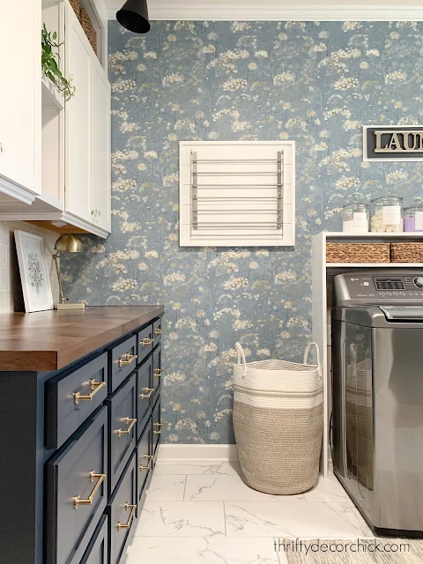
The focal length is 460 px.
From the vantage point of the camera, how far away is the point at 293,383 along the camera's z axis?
2.37 metres

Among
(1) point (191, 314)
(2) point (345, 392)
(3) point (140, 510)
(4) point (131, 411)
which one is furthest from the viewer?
(1) point (191, 314)

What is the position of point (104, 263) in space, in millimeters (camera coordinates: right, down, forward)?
(-667, -118, 2879)

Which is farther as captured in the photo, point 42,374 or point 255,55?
point 255,55

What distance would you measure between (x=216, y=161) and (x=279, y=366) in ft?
4.31

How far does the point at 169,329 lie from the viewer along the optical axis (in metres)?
2.87

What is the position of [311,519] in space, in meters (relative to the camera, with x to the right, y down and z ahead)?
(0.46, 1.09, 2.13)

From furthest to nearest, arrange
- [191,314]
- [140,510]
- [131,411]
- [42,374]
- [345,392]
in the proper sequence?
1. [191,314]
2. [345,392]
3. [140,510]
4. [131,411]
5. [42,374]

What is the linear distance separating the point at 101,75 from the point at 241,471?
240 cm

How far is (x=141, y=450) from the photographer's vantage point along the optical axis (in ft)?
6.51

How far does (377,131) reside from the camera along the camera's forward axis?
2.88m

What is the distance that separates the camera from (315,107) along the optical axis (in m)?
2.89

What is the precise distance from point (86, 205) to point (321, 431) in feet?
5.57

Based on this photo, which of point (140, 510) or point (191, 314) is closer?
point (140, 510)

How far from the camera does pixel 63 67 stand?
1982 millimetres

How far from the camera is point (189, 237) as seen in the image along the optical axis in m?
2.87

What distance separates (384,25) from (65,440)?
307 cm

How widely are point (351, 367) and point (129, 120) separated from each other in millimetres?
1963

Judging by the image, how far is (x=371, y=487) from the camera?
203cm

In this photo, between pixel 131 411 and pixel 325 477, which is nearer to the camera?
pixel 131 411

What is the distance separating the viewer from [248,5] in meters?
2.83

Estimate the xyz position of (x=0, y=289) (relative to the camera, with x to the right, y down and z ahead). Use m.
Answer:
(-0.94, 0.03, 2.06)

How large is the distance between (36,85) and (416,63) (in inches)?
94.6
